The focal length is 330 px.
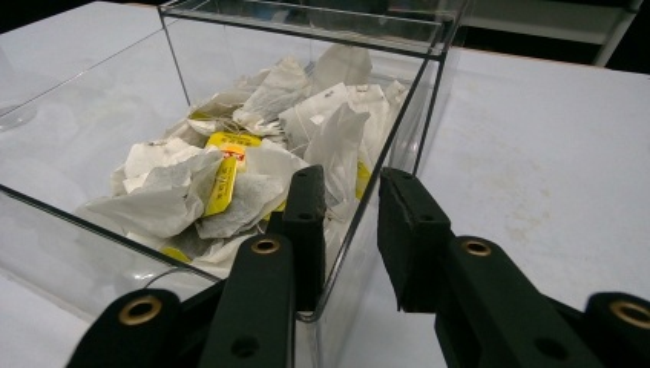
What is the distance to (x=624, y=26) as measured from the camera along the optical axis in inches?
53.16

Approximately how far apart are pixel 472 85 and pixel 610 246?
0.20 meters

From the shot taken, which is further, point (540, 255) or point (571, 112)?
point (571, 112)

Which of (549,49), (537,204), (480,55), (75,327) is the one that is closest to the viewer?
(75,327)

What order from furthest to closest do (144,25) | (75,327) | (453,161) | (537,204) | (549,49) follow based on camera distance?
(549,49)
(144,25)
(453,161)
(537,204)
(75,327)

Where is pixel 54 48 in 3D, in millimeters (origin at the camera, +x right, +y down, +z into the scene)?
(-345, -173, 423)

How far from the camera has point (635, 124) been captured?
0.29 metres

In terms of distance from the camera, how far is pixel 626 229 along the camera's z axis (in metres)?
0.21

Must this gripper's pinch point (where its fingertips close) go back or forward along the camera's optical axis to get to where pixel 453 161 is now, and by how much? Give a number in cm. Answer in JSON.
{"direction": "forward", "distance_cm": 14.4}

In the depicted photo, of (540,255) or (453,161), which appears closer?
(540,255)

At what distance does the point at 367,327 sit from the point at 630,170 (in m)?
0.24

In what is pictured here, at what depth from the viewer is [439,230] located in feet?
0.24

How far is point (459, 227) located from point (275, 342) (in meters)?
0.19

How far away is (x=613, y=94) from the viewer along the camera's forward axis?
32.8 centimetres

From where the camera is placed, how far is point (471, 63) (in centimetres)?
37.7

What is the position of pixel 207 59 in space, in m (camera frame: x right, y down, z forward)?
(-0.072, -0.077, 0.206)

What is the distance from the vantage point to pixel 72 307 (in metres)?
0.17

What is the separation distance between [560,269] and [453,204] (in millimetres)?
69

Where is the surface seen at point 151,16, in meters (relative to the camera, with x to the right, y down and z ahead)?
(-0.265, -0.256, 0.506)

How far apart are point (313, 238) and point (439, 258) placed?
2.9 cm

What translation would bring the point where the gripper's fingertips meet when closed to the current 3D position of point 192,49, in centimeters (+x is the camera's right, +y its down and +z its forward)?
(-8.8, -8.7, 8.6)

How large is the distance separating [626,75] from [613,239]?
10.24 inches

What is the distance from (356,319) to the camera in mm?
169

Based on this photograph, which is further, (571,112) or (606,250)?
(571,112)

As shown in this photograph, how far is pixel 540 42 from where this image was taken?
169.2cm

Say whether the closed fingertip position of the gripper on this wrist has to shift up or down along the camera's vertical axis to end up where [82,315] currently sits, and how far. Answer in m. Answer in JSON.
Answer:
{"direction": "down", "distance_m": 0.061}

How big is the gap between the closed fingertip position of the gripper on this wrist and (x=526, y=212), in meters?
0.17
